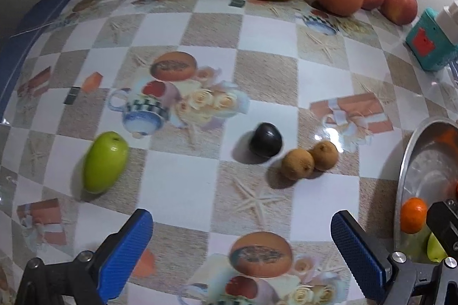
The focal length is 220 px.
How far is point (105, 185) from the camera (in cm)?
15.2
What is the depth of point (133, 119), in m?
0.19
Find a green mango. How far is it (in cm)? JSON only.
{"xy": [105, 162], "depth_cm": 14.8}
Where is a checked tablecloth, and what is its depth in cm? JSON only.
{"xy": [180, 170], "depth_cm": 17.9}
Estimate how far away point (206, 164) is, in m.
0.18
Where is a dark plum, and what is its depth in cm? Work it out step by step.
Pixel: (266, 139)
Opposite edges: (255, 155), (276, 128)
Size in pixels = sqrt((276 - 255)^2 + (155 - 128)^2) = 34 px
True size: about 2.8 cm
Distance = focal length * true size / size in pixels = 220 * 2.8 / 34 = 18.1 cm
